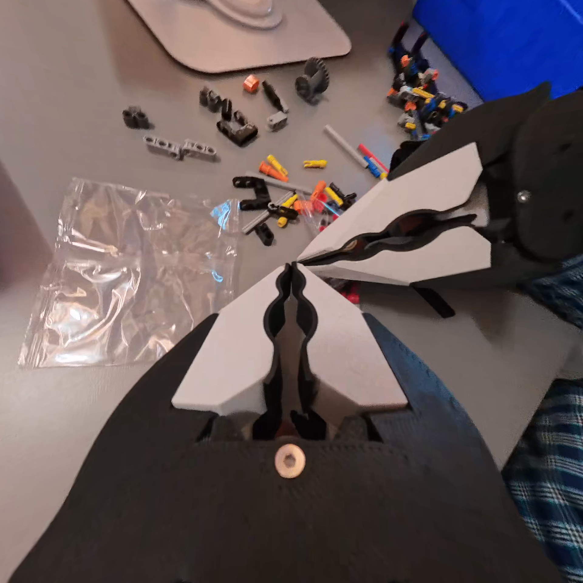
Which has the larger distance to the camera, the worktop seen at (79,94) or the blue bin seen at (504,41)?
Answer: the blue bin
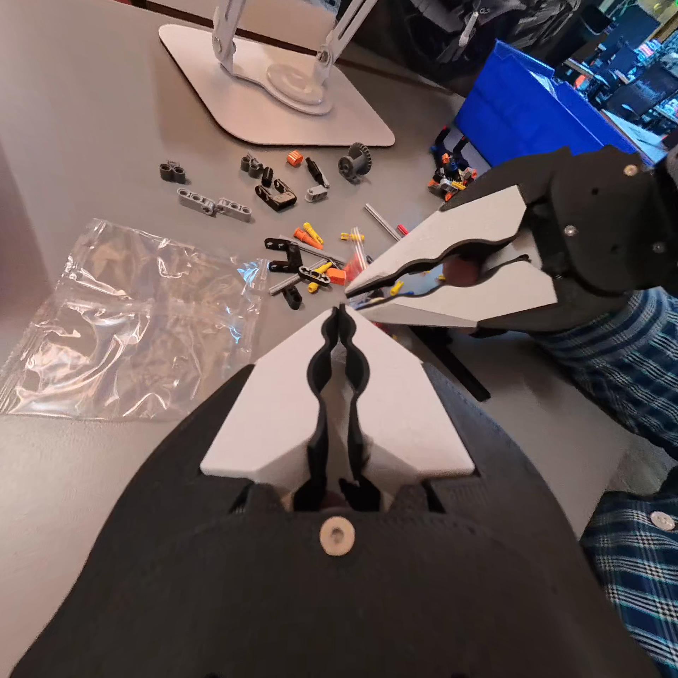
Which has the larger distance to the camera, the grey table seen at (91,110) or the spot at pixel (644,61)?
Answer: the spot at pixel (644,61)
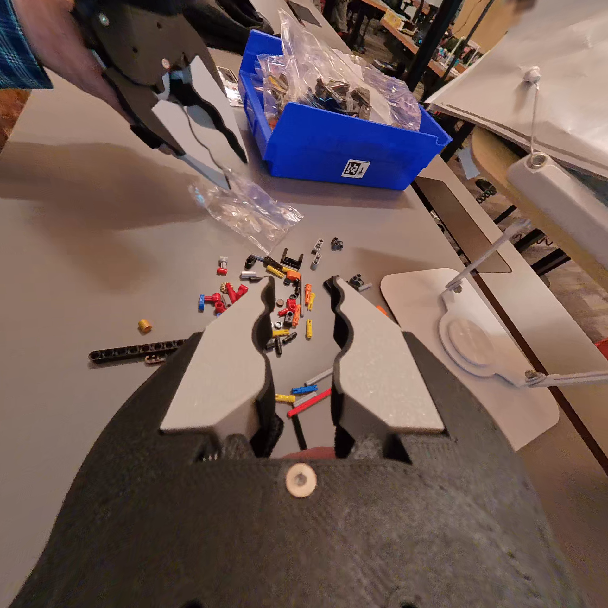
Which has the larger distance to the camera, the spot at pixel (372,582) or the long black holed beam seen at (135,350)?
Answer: the long black holed beam seen at (135,350)
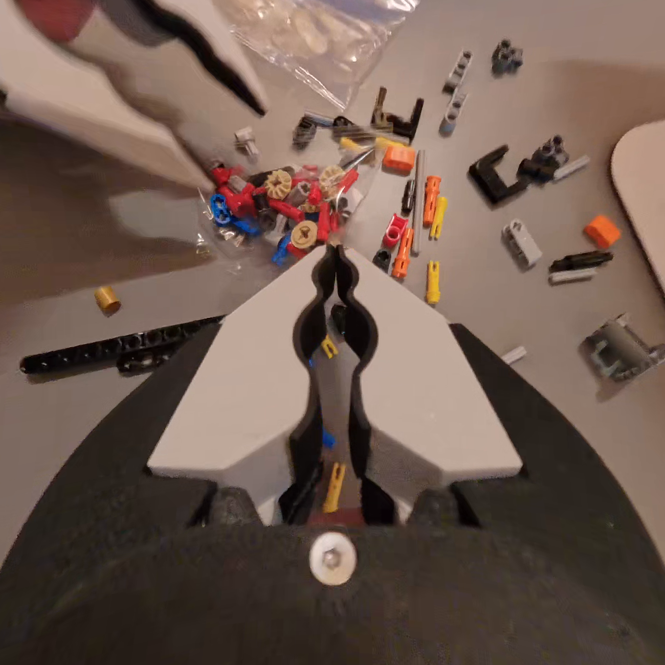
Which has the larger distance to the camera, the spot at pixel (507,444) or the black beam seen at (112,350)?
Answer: the black beam seen at (112,350)
